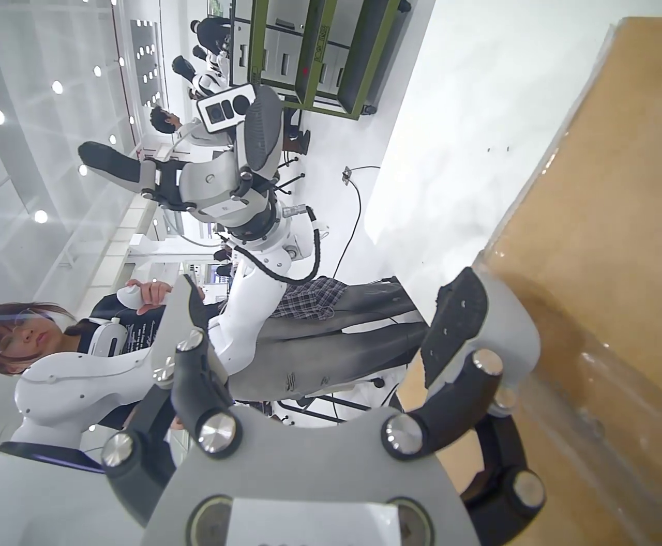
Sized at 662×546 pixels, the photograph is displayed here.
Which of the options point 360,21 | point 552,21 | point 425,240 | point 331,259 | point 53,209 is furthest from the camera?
point 53,209

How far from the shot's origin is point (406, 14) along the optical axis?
3.945ft

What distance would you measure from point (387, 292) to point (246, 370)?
23.18 inches

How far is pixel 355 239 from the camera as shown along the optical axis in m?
1.864

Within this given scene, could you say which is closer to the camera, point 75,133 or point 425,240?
point 425,240

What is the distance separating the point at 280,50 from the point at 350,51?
422 millimetres

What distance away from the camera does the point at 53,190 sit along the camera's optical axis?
4.480m

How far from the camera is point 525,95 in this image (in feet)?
0.742

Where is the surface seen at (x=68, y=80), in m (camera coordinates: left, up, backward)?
(5.027, 3.667, -4.384)

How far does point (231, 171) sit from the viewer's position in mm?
241

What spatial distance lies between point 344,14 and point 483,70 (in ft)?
5.030

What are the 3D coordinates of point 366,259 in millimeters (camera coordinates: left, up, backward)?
(-310, 27, -1717)

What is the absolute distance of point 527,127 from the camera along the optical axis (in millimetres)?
228

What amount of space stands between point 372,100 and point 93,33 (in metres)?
7.261

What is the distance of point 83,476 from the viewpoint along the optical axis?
0.281m

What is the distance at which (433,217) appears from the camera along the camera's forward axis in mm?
357

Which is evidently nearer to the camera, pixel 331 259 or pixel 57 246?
pixel 331 259
